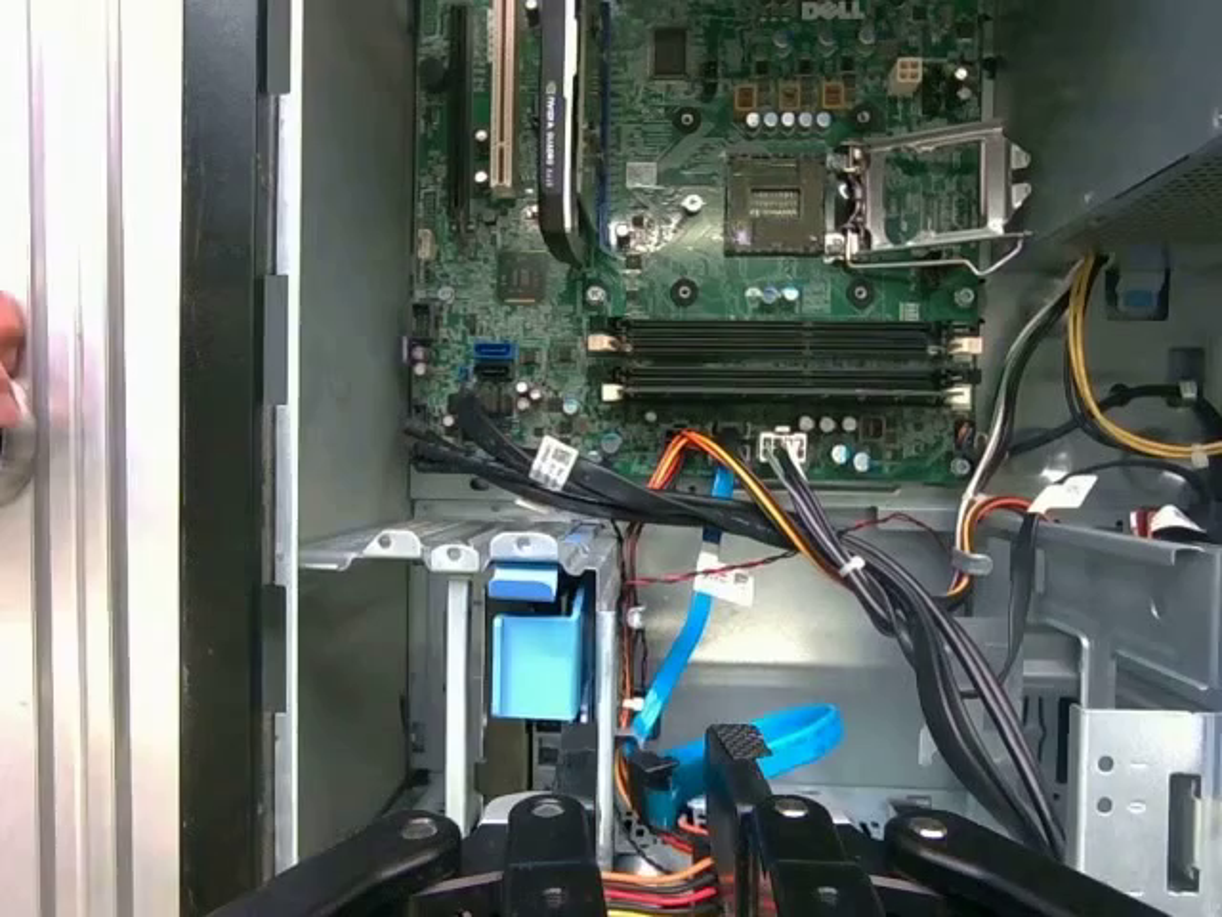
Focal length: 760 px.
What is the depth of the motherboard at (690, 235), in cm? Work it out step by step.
Real size ≈ 23.6 cm
Edge pixels: (414, 227), (975, 244)
Size in pixels = √((975 - 414)² + (244 - 227)²) = 561 px
Depth = focal length × real size / size in pixels = 760 × 23.6 / 561 = 32.0 cm
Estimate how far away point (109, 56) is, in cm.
36.5
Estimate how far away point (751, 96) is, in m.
0.320
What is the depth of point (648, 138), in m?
0.328
